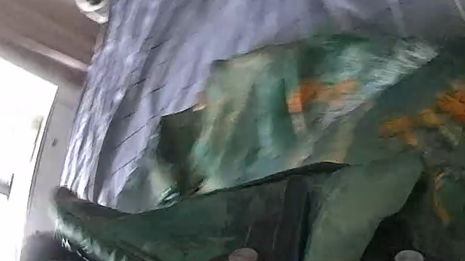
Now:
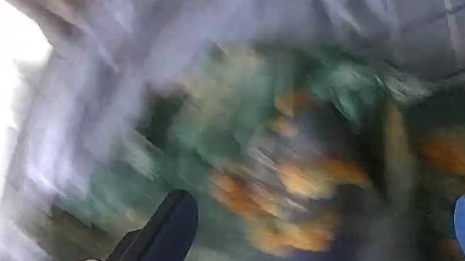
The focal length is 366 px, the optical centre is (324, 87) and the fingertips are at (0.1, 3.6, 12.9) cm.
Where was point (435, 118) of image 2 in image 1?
[448, 71]
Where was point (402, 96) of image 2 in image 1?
[413, 63]
